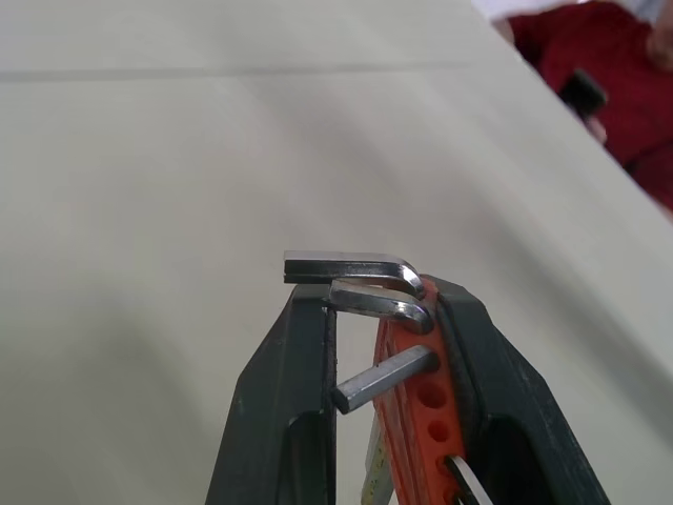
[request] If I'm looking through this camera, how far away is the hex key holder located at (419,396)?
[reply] 6.8 centimeters.
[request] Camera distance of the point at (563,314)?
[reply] 25.9 centimeters.
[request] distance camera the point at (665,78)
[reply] 86.4 centimeters.
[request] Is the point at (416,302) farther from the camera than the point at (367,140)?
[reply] No.
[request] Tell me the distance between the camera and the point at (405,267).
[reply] 8.0 centimeters.
